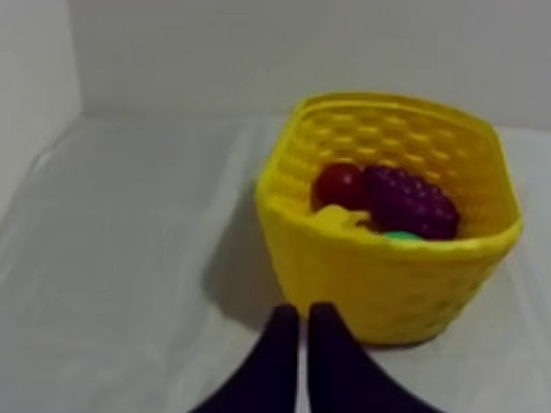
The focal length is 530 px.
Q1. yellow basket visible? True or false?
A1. True.

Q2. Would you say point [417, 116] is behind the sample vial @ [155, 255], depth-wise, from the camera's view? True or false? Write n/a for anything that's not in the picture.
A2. n/a

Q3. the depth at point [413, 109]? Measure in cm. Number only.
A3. 48.9

